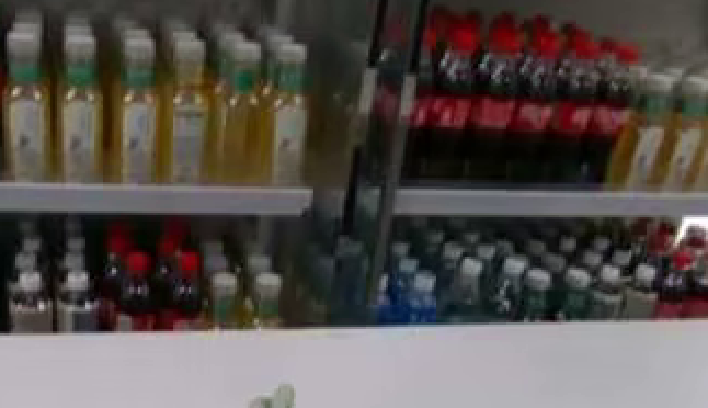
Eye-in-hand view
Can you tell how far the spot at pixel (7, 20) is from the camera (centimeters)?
101.7
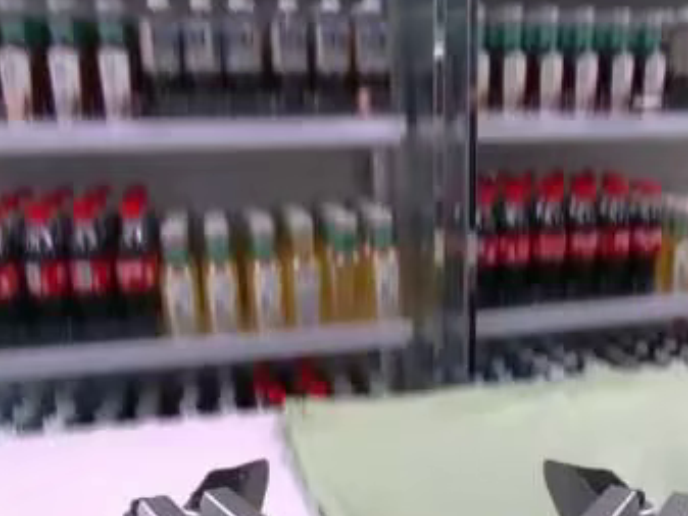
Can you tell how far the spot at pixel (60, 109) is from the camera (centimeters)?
86.5
